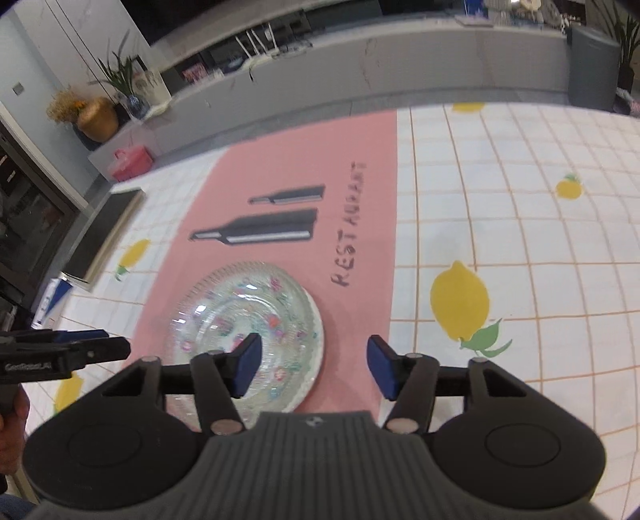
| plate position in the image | (x=240, y=316) |
